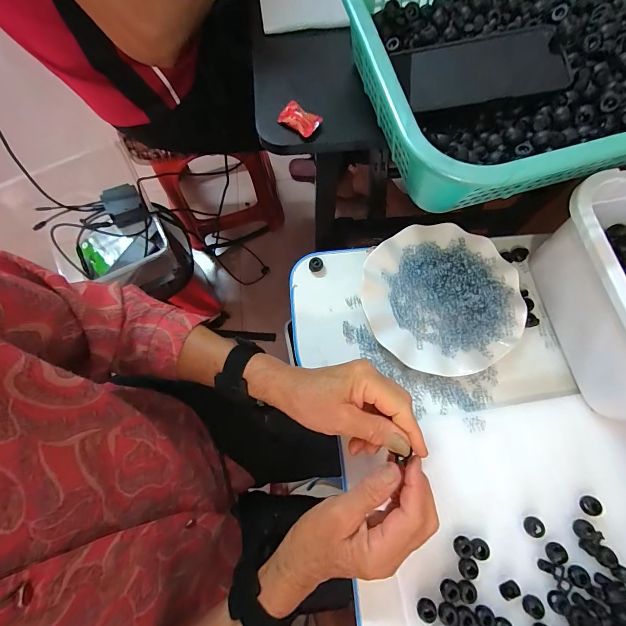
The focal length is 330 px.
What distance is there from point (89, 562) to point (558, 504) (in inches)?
16.66

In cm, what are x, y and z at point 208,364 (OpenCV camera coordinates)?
(-10.0, 5.0, 31.9)

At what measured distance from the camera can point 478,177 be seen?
23.5cm

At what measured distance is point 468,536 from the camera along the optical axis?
1.088ft

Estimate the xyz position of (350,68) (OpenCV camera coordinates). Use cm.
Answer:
(4.4, -28.4, 38.4)

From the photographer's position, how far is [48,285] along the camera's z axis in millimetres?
275

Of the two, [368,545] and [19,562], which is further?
[368,545]

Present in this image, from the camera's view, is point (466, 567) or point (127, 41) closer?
point (466, 567)

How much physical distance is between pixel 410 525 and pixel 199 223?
39.18 inches

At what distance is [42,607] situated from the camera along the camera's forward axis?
197mm

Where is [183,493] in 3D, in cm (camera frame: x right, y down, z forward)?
(-13.4, 18.6, 34.2)

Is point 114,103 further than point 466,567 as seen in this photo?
Yes

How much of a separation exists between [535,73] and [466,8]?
115 millimetres

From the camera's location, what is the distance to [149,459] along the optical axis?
30.4 centimetres

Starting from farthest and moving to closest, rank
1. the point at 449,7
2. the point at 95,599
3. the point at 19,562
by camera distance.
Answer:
1. the point at 449,7
2. the point at 95,599
3. the point at 19,562

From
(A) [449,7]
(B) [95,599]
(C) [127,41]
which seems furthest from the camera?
(C) [127,41]

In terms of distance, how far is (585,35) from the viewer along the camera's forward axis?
0.312 meters

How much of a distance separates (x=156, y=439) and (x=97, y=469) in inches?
2.08

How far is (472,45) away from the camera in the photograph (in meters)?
0.330

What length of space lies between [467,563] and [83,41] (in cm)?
84.6

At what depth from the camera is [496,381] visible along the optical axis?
0.384 meters

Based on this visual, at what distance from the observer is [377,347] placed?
0.395 metres

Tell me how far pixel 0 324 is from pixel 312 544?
278 millimetres
